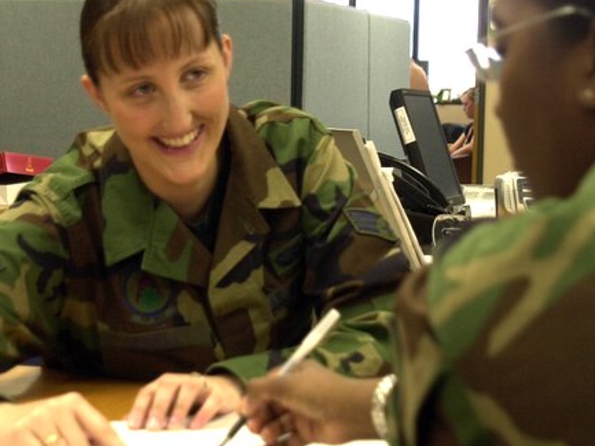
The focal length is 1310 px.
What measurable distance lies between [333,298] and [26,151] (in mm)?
2550

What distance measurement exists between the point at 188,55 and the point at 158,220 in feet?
0.64

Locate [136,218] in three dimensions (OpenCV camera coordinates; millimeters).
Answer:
(-189, -5, 1549)

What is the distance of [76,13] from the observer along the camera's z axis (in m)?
3.75

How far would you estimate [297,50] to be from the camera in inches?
146

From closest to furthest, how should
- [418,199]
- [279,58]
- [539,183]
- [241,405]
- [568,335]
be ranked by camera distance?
[568,335] → [539,183] → [241,405] → [418,199] → [279,58]

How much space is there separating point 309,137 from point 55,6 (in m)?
2.28

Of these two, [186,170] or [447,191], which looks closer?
[186,170]

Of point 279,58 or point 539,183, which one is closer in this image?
point 539,183

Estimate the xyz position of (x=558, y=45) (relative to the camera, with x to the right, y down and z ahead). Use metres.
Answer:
(0.15, -0.10, 0.77)

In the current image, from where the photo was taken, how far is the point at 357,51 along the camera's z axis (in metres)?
4.35

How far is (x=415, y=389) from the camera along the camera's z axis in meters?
0.75

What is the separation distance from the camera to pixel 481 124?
29.7 feet

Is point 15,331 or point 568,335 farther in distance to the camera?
point 15,331

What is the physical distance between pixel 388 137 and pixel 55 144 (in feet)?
4.86

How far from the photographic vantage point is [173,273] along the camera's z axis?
60.3 inches

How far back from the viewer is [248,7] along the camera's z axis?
371 centimetres

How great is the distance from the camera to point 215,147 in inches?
61.9

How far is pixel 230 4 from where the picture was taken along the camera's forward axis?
369cm

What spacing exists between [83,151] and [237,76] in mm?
2104

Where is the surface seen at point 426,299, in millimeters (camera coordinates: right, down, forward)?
(74, 44, 749)

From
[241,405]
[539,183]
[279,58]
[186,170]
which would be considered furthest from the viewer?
[279,58]

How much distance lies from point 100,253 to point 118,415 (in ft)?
0.84
